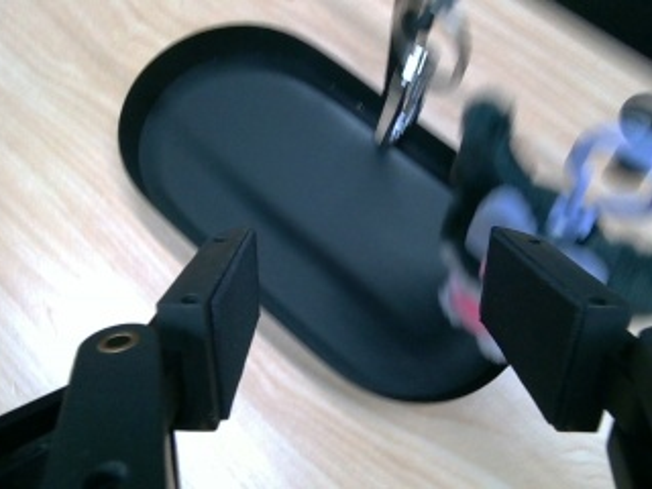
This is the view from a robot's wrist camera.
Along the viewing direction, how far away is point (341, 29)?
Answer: Approximately 33.9 cm.
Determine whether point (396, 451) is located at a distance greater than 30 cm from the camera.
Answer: No
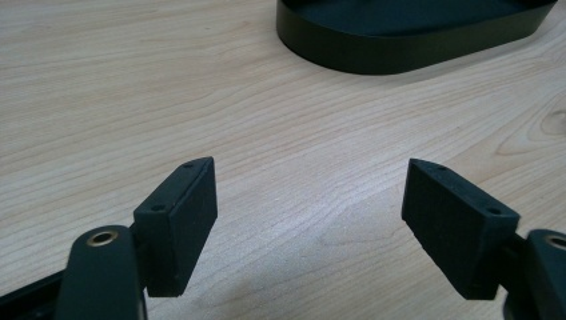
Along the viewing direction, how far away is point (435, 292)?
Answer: Approximately 12.2 cm.
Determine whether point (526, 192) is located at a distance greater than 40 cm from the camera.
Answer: No
